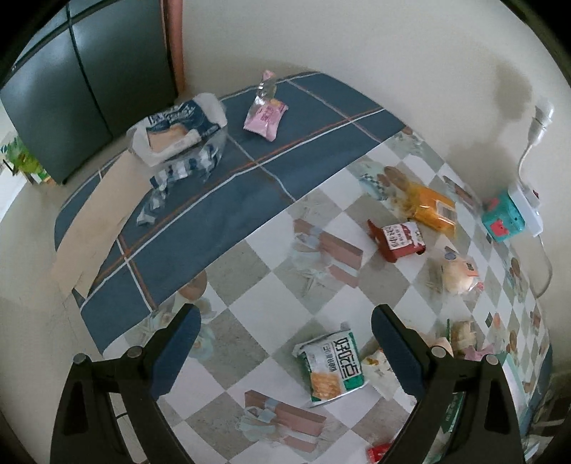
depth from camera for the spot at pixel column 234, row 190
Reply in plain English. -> 27.3 cm from the camera.
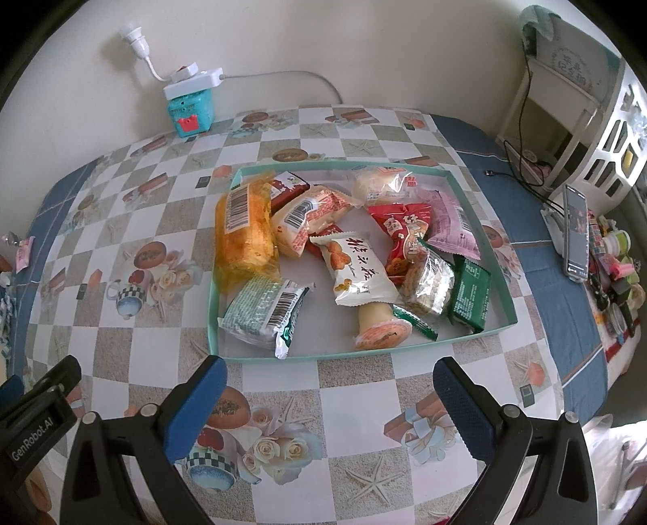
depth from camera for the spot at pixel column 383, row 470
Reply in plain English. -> 16.3 cm from the camera.
